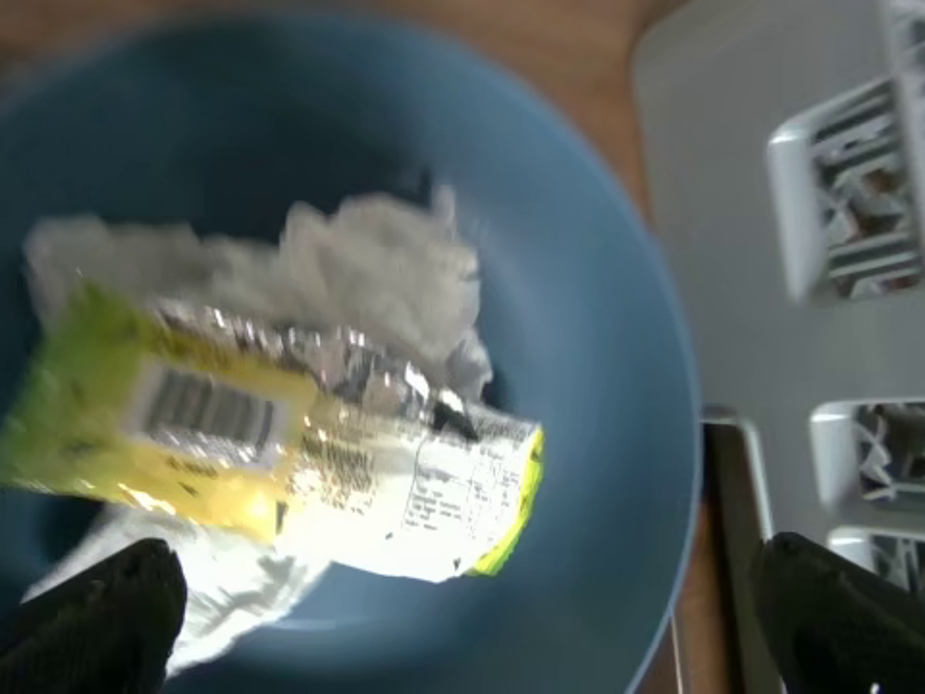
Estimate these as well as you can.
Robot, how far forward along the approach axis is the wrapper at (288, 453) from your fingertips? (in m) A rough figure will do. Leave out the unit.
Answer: 0.04
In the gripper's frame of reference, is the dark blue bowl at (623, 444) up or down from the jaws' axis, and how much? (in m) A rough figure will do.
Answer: 0.04 down
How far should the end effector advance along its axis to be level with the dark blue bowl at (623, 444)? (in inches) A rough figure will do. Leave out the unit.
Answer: 4
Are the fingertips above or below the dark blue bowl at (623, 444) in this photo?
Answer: below
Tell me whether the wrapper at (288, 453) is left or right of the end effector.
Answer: left
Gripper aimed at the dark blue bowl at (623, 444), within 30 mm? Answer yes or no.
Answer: no
